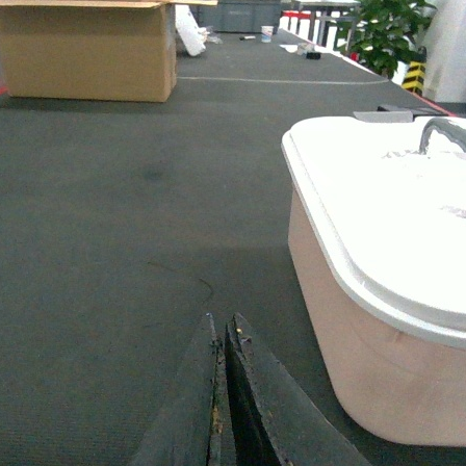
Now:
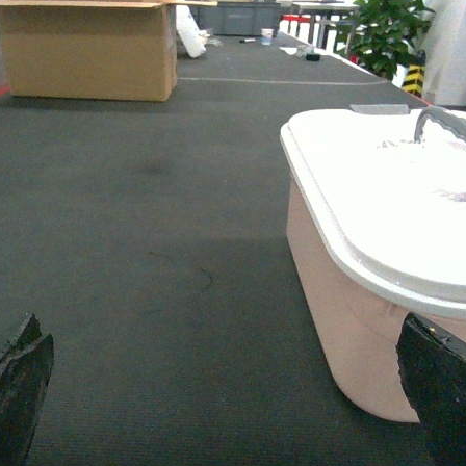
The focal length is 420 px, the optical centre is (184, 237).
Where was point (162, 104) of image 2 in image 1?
[162, 105]
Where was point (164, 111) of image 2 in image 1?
[164, 112]
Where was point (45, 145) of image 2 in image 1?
[43, 148]
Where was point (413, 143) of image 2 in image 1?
[418, 153]
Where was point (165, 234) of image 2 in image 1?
[165, 242]
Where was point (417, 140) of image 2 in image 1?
[423, 151]
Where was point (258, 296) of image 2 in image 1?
[259, 309]
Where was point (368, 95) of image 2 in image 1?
[370, 95]
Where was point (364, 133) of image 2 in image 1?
[368, 143]
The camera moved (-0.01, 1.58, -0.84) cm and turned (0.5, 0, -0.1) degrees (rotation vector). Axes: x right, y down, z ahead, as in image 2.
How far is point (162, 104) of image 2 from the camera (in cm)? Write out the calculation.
Match in image 1: (162, 105)
Lens distortion: small
Without the rotation = (162, 105) rotated by (-0.5, 0, 0.1) degrees = (162, 109)
Disparity in y = 109 - 104 = 5 px, too small to triangulate
Depth by eye ≈ 116.3 cm
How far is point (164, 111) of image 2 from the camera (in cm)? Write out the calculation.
Match in image 1: (164, 112)
Lens distortion: small
Without the rotation = (164, 112) rotated by (-0.5, 0, 0.1) degrees = (164, 116)
Disparity in y = 116 - 111 = 5 px, too small to triangulate
Depth by eye ≈ 109.6 cm
